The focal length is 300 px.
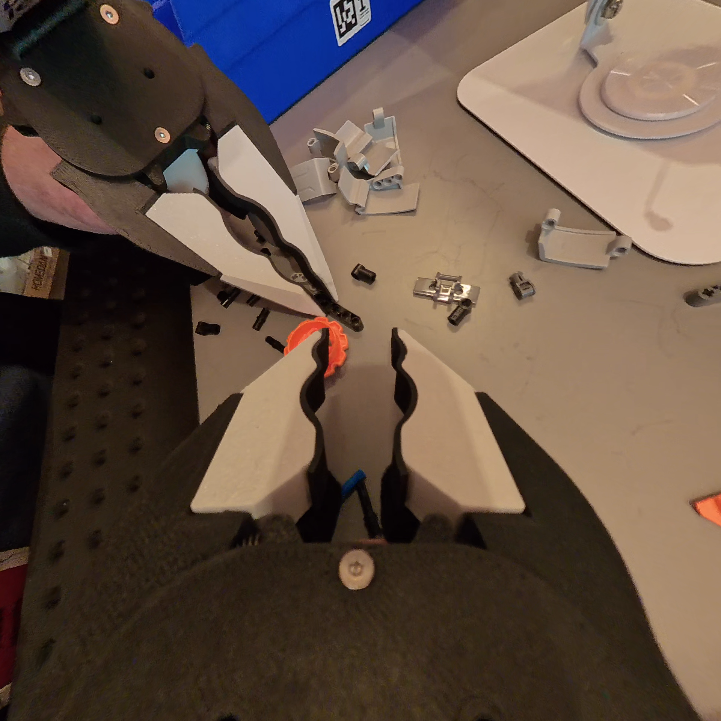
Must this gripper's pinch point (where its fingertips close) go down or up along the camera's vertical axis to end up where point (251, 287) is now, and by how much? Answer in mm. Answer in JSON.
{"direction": "up", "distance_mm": 26}

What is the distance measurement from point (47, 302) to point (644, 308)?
0.421m

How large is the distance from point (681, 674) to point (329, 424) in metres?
0.169

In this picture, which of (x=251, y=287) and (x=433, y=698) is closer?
(x=433, y=698)

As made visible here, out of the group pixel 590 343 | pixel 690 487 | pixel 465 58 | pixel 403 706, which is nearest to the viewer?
pixel 403 706

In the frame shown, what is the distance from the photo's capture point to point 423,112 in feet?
0.807

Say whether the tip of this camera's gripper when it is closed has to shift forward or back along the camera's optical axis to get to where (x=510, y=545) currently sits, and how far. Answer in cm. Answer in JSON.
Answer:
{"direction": "back", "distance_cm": 9.6}

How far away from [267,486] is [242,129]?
0.563 feet

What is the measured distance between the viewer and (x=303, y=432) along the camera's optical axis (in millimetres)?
79

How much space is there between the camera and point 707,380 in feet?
0.461

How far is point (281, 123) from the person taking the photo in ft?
0.936

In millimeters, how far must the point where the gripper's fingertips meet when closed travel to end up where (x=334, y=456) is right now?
71

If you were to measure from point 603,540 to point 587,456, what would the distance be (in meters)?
0.103

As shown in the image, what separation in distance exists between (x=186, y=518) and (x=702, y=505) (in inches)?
7.36

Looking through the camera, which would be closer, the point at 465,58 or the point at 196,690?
the point at 196,690

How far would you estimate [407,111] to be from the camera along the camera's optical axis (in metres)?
0.251

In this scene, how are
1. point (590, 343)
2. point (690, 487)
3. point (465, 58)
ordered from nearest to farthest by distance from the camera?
point (690, 487) < point (590, 343) < point (465, 58)

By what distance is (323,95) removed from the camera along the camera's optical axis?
285 millimetres

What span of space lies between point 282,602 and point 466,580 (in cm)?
2.9

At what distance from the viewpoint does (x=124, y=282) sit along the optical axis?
0.744 feet

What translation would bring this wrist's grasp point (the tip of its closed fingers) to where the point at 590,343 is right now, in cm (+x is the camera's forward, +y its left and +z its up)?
(0.5, -11.9, -0.6)

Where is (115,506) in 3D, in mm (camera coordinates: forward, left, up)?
(165, 134, -79)

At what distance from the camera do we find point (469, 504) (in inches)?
2.49

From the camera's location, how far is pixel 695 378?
14.2 cm

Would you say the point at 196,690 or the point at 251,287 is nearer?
the point at 196,690

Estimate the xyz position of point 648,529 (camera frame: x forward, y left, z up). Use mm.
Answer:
(127, -121, -71)

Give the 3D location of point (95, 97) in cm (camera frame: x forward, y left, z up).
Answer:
(12.4, 10.8, 10.8)
